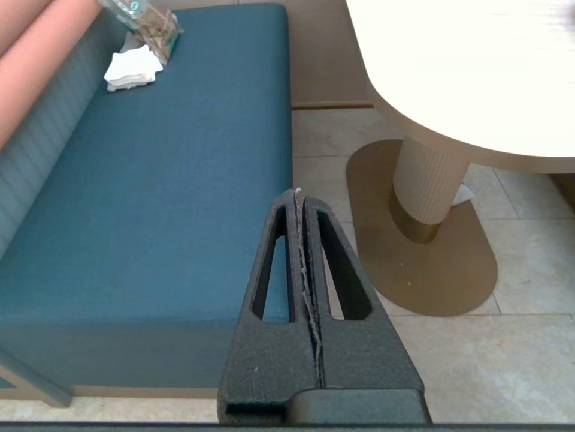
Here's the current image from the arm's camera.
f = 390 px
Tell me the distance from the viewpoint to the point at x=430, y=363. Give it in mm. 998 mm
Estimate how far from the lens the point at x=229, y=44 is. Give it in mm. 1113 mm
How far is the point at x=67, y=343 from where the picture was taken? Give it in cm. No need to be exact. 60 cm
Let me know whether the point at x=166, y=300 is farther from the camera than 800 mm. No
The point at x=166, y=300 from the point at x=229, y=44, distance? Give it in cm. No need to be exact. 82 cm
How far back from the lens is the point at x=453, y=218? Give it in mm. 1282 mm
